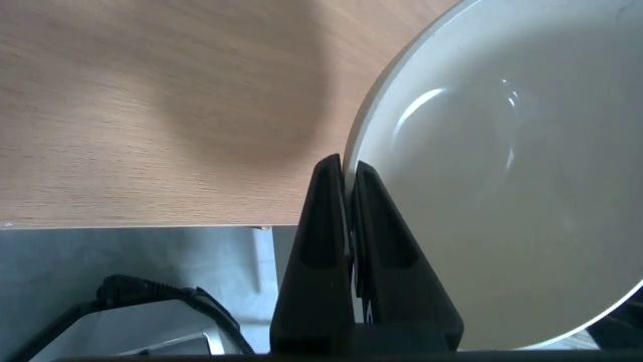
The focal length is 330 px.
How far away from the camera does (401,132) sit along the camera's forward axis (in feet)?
0.478

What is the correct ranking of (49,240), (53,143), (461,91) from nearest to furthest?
(53,143) → (461,91) → (49,240)

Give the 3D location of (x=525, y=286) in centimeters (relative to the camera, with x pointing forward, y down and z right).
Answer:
(15.4, 4.7, 9.7)

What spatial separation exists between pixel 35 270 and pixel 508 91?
891 millimetres

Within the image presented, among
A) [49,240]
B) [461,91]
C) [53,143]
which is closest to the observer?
[53,143]

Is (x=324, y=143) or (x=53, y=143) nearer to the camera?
(x=53, y=143)

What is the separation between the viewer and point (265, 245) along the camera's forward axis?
1.079 m

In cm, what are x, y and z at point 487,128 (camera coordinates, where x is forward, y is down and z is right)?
(15.6, -2.8, 8.0)

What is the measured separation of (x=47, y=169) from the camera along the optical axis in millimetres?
93

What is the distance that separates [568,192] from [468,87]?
73 mm

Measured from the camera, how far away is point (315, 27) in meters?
0.175

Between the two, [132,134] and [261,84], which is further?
[261,84]

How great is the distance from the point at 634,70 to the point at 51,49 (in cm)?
20.8

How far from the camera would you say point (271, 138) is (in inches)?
6.00

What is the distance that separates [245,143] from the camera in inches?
5.58

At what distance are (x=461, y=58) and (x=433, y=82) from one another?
0.046 ft

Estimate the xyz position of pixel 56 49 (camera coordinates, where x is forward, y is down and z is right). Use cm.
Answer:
(9.5, -4.0, -7.8)

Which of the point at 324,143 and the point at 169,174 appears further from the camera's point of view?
the point at 324,143

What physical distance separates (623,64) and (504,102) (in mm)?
43

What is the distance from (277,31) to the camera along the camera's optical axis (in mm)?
156

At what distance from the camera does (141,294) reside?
80.7 centimetres

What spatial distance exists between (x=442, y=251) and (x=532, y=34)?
0.331 ft

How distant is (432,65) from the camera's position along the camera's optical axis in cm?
13.0
